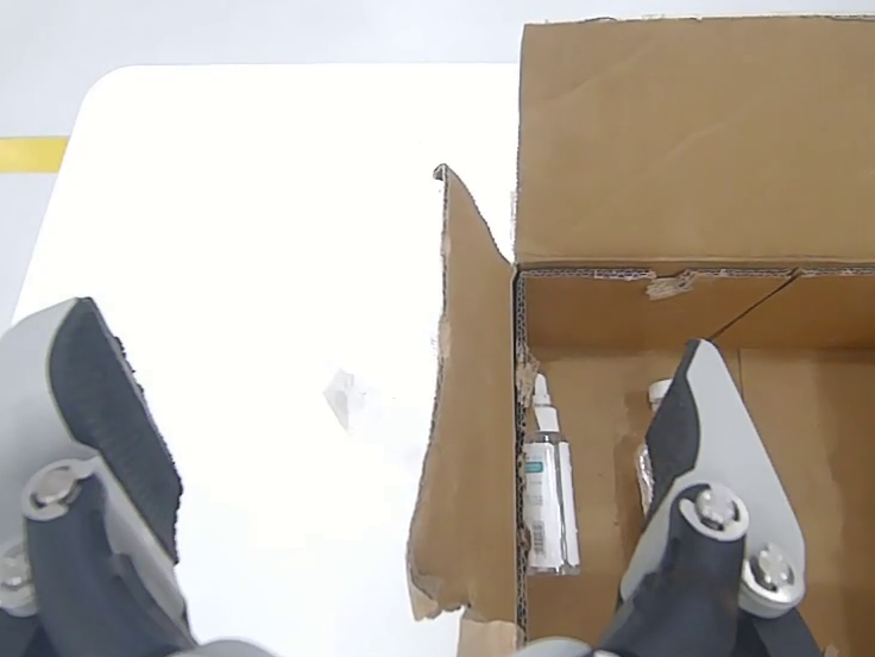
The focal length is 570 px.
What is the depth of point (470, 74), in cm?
54.8
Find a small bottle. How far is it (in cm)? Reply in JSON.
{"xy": [549, 493], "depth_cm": 39.2}
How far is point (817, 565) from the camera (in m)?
0.389
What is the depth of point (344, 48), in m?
1.331
